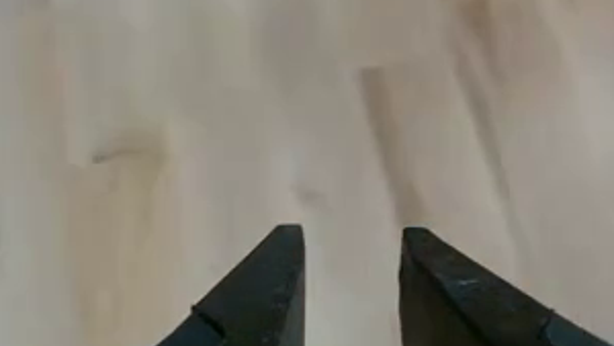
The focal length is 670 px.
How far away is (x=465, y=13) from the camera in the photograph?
0.962ft

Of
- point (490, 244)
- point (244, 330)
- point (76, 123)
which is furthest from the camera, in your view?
point (76, 123)

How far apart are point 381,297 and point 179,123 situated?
113mm

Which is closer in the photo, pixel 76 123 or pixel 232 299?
pixel 232 299

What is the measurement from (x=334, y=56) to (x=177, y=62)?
0.230 feet

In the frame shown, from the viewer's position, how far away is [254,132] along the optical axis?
0.933 feet

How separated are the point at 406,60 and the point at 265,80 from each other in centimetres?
6.2

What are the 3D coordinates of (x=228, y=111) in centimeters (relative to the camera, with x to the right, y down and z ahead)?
(-3.4, -2.7, 28.8)

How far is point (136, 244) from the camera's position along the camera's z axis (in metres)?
0.274

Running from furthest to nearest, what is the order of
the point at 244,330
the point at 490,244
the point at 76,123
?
the point at 76,123 > the point at 490,244 > the point at 244,330

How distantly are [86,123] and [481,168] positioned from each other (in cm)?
17.0

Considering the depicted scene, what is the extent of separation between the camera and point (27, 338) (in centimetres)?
26.6

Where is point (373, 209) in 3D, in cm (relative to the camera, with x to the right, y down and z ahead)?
(2.7, 1.5, 27.2)

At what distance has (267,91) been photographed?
289 mm

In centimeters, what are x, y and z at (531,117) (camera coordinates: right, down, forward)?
(9.4, -2.3, 27.9)

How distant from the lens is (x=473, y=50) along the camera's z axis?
0.947 ft

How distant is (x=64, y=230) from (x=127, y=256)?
0.099 feet

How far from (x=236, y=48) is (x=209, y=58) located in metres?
0.013

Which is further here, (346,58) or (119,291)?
(346,58)

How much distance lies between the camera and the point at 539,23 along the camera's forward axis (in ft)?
0.951

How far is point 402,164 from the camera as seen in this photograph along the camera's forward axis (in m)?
0.277

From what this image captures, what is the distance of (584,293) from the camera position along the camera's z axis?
0.259m

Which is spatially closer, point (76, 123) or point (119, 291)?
point (119, 291)
